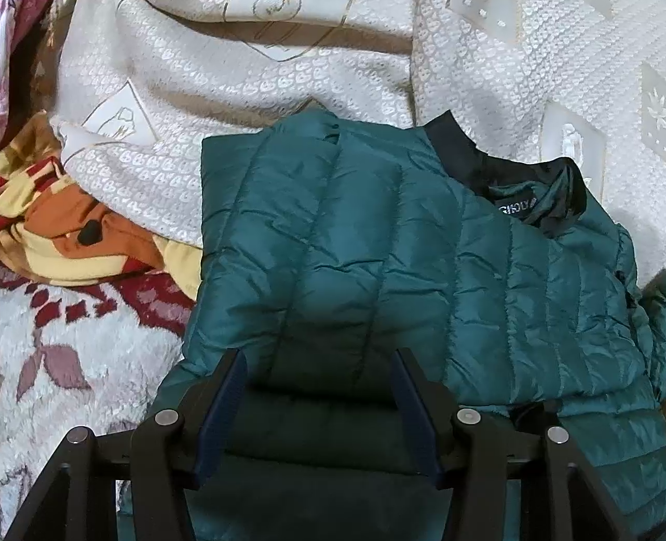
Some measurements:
Is the orange-yellow garment at column 76, row 231 farther from the camera than the black collar at column 517, row 168?
A) No
B) Yes
-> A
How far from the camera would you say the teal quilted puffer jacket at column 423, row 262 is?
A) 3 in
B) 7 in
-> B
Is pixel column 263, row 10 less than 6.3 in away from where the picture was taken?
A) No
B) Yes
-> A
